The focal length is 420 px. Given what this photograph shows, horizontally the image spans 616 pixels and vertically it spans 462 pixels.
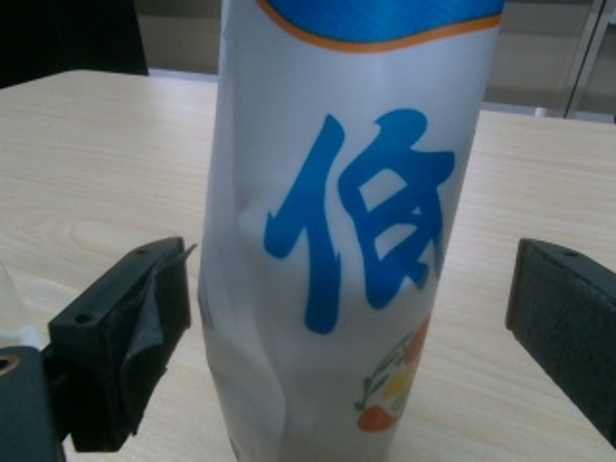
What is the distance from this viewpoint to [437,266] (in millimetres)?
85

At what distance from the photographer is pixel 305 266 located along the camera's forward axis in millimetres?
73

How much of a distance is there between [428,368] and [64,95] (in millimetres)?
544

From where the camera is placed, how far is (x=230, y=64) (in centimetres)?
7.4

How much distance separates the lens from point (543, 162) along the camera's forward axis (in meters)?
0.345

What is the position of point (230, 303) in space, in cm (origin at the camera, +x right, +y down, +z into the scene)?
(-1.5, 1.4, 8.1)

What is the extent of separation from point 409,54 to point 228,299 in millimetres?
54

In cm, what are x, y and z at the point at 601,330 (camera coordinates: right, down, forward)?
(5.1, 1.7, 7.2)

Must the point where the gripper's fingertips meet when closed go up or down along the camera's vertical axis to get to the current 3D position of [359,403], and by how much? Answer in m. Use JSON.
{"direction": "down", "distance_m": 0.031}

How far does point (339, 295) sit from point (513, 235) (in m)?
0.222

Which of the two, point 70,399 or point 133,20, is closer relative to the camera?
point 70,399

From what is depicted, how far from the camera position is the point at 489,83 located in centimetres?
142.1

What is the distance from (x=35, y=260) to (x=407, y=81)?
0.845ft

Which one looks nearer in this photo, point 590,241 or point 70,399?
point 70,399

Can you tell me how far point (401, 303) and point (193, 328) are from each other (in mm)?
146

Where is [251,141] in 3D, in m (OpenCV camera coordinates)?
(-0.010, -0.016, 0.073)

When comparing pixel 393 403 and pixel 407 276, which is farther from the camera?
pixel 393 403

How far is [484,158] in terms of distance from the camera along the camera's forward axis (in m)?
0.354

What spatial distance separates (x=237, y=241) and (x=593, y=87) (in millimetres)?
1615

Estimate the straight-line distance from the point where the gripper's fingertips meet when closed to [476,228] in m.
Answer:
0.184

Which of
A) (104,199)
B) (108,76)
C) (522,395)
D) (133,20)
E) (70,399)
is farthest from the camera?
(133,20)

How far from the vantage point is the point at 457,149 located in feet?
0.246

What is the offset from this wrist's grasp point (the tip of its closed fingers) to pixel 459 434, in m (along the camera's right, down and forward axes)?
(0.047, 0.070, 0.043)

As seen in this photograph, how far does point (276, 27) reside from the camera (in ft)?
0.218

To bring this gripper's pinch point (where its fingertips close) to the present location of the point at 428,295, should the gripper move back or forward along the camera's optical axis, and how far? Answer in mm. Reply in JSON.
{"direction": "back", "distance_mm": 25}

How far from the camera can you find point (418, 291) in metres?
0.083

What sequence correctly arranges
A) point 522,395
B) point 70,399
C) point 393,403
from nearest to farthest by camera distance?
1. point 70,399
2. point 393,403
3. point 522,395
